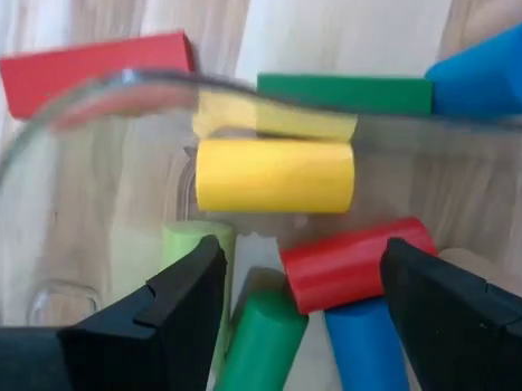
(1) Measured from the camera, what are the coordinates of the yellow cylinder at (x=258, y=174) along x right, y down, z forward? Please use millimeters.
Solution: (-4, -7, 135)
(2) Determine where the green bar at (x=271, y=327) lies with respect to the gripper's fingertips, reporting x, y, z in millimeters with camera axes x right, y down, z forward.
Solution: (-9, 34, 33)
